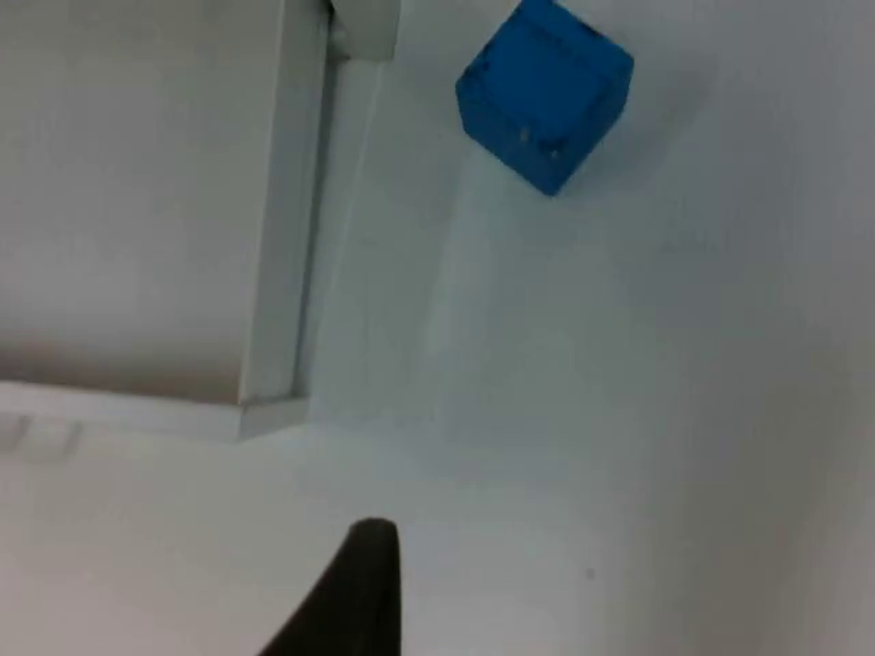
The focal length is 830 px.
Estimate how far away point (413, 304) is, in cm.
35.4
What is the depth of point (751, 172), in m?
0.343
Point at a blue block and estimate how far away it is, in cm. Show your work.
Position in the image: (543, 94)
Endpoints: (494, 155), (592, 28)
Span in the image = √((592 − 494)² + (155 − 28)²) = 160 px
True span ≈ 6.3 cm
Depth = focal length × true span ÷ span in the image = 830 × 6.3 ÷ 160 = 32.7 cm
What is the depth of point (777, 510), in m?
0.323
